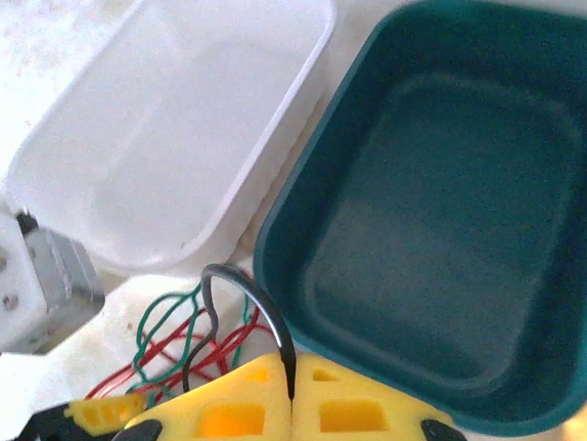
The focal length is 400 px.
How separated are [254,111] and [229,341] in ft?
0.599

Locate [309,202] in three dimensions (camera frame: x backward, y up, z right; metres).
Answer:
(-0.247, 0.011, 0.010)

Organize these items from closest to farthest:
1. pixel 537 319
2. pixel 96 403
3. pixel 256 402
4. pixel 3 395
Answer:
pixel 256 402, pixel 96 403, pixel 537 319, pixel 3 395

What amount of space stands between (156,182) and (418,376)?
0.234m

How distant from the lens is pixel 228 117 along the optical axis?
0.333 meters

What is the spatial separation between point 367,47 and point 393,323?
0.566ft

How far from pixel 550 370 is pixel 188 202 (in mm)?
249

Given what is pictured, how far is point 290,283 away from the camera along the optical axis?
0.248 metres

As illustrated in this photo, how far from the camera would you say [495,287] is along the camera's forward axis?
0.243m

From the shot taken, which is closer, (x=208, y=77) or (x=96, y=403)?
(x=96, y=403)

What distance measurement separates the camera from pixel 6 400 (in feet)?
0.863

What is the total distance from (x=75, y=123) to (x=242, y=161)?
133 mm

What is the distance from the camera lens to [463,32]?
273mm

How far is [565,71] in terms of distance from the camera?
26.2cm

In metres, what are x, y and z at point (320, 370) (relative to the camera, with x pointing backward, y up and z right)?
(-0.082, -0.031, 0.005)

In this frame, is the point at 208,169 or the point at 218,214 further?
the point at 208,169

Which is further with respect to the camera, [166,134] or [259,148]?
[166,134]

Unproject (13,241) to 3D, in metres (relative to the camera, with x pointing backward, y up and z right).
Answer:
(-0.153, -0.008, -0.109)

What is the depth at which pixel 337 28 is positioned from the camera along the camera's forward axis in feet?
1.172

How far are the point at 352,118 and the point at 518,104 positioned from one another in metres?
0.126

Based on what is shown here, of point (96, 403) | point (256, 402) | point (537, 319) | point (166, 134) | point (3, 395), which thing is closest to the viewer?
point (256, 402)

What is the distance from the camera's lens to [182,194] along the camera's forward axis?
0.309m

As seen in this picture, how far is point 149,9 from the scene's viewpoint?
32.7 cm
